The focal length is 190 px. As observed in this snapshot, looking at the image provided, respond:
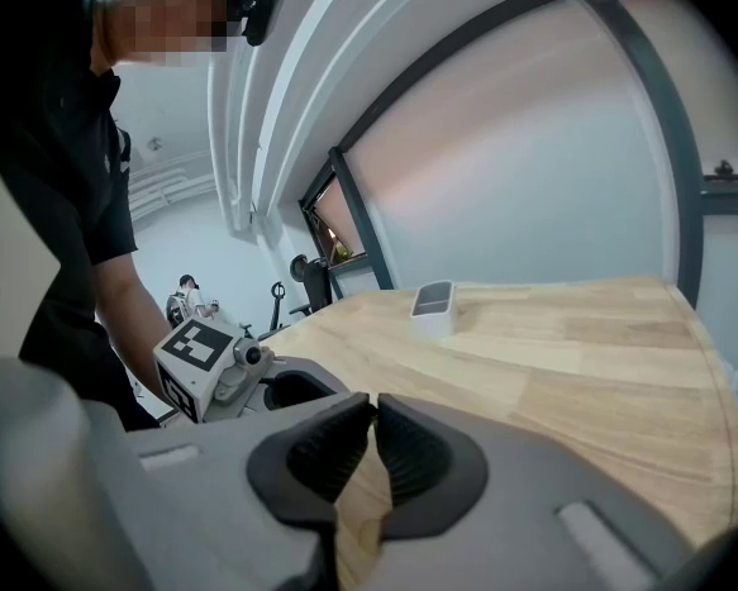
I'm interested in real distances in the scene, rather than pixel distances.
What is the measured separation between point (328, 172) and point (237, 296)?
2.094 meters

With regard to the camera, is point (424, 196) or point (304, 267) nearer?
point (424, 196)

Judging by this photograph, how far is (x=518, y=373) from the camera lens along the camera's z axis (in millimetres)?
228

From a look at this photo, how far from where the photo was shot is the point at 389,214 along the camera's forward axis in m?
1.289

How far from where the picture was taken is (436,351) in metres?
0.371

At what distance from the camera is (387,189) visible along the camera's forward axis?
1.190 m

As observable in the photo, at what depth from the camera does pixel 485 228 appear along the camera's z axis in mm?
836

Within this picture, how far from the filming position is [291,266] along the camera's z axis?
123.9 cm

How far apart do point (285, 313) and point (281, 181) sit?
1.714m

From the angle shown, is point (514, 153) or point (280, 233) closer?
point (514, 153)

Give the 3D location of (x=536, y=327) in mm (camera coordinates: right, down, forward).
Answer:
(323, 60, 295)

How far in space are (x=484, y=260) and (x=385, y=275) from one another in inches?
30.93

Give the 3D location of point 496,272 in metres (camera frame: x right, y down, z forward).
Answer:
(0.672, -0.123, 0.888)

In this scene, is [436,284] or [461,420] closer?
[461,420]

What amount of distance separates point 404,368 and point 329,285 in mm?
1246

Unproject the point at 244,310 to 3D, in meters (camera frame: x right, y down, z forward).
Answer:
(-1.786, 0.213, 2.471)

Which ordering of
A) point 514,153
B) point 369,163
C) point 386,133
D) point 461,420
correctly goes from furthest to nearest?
1. point 369,163
2. point 386,133
3. point 514,153
4. point 461,420

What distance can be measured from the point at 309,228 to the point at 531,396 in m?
2.438

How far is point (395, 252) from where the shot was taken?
141.3 centimetres

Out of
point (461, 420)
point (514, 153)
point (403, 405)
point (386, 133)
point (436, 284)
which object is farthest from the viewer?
point (386, 133)

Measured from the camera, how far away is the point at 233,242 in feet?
7.978

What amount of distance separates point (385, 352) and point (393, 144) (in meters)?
1.201

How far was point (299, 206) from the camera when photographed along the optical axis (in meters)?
2.148
